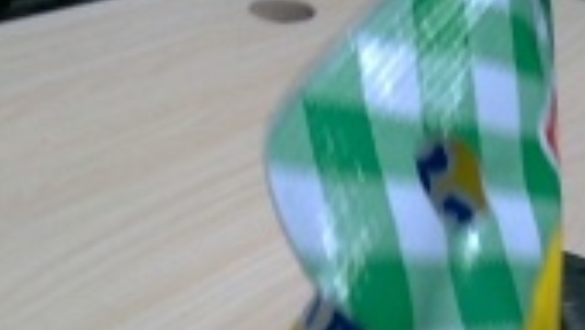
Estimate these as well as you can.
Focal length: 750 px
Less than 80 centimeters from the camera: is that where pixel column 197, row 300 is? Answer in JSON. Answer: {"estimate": true}
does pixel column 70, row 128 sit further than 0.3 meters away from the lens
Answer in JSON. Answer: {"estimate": true}
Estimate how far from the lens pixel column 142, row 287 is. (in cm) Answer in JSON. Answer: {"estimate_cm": 32.4}
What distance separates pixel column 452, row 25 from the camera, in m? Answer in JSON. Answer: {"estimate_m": 0.075}
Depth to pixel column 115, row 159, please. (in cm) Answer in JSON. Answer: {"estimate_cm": 40.8}
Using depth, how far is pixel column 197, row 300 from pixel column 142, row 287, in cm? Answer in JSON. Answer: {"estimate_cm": 2.4}
